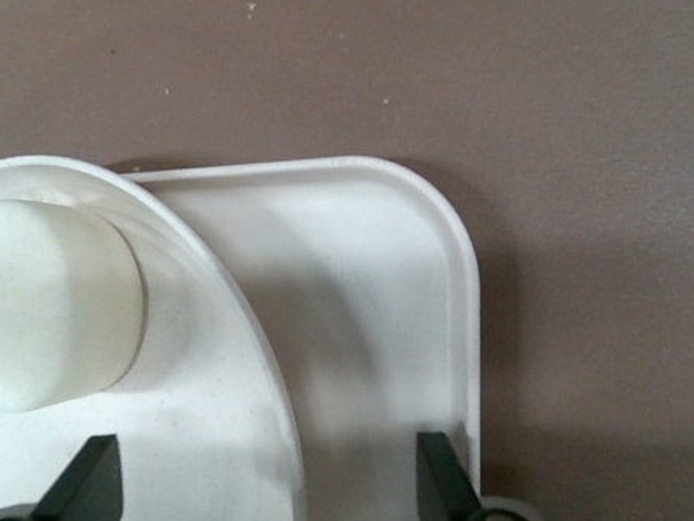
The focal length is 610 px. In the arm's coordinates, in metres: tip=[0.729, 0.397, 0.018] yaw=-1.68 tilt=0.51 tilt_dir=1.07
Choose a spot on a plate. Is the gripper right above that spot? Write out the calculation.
Plate: pixel (201, 418)
Spot straight below the gripper: (277, 448)
Gap right in the image ≈ -0.025 m
Gap up in the image ≈ 0.005 m
Image right, in the arm's axes = (cos(yaw), sin(yaw)) = (cos(-1.68), sin(-1.68)) = (-0.109, -0.994)
Image up, in the arm's axes = (-sin(yaw), cos(yaw)) = (0.994, -0.109)
Move = gap right × image right + gap up × image up = -0.025 × (-0.109, -0.994) + 0.005 × (0.994, -0.109) = (0.008, 0.024) m
Goal = tip + move = (0.729, 0.397) + (0.008, 0.024) = (0.737, 0.421) m
Distance to move = √(0.008² + 0.024²) = 0.025 m
Lined up (within 0.02 m)? 0.025 ≥ 0.02, so no
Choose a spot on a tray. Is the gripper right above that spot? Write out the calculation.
Tray: pixel (347, 253)
Spot straight below the gripper: (277, 448)
Gap right in the image ≈ 0.021 m
Gap up in the image ≈ 0.054 m
Image right, in the arm's axes = (cos(yaw), sin(yaw)) = (cos(-1.68), sin(-1.68)) = (-0.109, -0.994)
Image up, in the arm's axes = (-sin(yaw), cos(yaw)) = (0.994, -0.109)
Move = gap right × image right + gap up × image up = 0.021 × (-0.109, -0.994) + 0.054 × (0.994, -0.109) = (0.051, -0.027) m
Goal = tip + move = (0.729, 0.397) + (0.051, -0.027) = (0.780, 0.370) m
Distance to move = √(0.051² + (-0.027)²) = 0.058 m
Lined up (within 0.02 m)? 0.058 ≥ 0.02, so no
